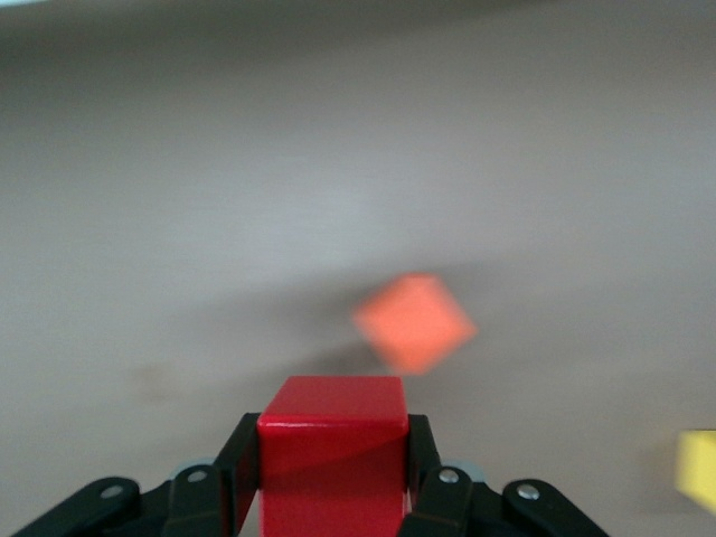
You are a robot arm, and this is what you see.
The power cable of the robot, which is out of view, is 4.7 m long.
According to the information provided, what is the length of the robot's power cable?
4.7 m
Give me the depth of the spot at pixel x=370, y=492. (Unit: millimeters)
138 mm
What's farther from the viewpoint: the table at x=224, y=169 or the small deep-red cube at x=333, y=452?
The table
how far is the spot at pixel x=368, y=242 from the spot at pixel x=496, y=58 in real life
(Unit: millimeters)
169 mm
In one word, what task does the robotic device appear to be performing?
Grasping
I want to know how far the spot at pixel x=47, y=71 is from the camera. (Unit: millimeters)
306 mm
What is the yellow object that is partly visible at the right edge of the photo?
A yellow block
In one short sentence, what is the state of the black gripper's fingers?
The fingers are closed around a red object.
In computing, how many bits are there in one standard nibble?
Four bits
